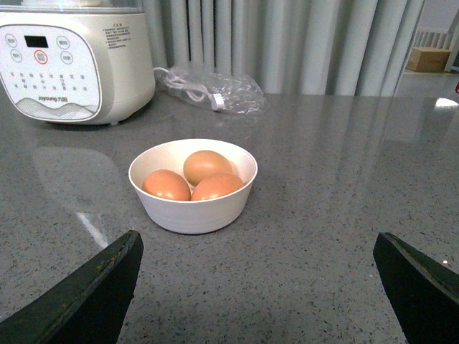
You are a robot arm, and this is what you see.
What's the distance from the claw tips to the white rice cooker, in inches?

15.7

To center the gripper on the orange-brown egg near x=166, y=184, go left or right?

left

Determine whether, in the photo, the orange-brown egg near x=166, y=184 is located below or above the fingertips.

above

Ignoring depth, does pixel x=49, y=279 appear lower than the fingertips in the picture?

yes

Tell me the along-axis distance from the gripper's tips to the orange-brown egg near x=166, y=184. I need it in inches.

5.3

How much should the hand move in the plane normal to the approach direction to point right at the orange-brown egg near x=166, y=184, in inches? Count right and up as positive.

-2.5, -2.4

